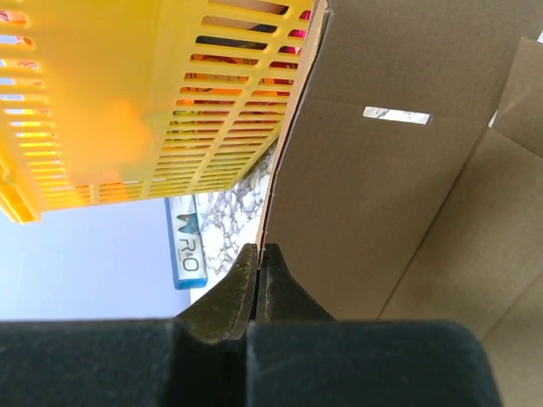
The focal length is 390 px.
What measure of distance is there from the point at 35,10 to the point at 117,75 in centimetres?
5.7

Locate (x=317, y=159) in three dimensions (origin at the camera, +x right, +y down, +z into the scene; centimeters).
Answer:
(2.0, -1.8, 16.3)

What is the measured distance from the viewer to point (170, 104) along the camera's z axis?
10.10 inches

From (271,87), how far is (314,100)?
0.412ft

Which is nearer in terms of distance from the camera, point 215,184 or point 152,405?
point 152,405

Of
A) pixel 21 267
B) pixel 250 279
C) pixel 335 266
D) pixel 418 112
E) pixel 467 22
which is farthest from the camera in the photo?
pixel 21 267

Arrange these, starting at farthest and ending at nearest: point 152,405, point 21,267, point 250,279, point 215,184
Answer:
1. point 21,267
2. point 215,184
3. point 250,279
4. point 152,405

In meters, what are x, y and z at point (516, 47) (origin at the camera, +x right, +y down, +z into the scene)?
(0.095, -0.061, 0.146)

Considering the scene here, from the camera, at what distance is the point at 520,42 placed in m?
0.145

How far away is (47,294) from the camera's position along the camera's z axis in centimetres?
70.8

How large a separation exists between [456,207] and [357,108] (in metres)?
0.074

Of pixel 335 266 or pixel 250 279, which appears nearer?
pixel 250 279

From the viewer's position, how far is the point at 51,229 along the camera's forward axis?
738 mm

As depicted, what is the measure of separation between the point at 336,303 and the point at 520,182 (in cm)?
11.3

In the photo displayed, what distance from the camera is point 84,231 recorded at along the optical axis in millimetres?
760

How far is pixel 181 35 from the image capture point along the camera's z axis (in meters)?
0.195

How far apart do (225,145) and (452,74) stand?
0.748 feet

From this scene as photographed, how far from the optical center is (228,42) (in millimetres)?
213

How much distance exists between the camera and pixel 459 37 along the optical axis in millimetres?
140

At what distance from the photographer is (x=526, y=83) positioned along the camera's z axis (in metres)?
0.147

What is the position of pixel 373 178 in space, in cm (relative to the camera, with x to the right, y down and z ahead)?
(4.6, -1.1, 17.4)

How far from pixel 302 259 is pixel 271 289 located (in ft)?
0.321

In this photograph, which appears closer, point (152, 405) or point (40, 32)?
point (152, 405)
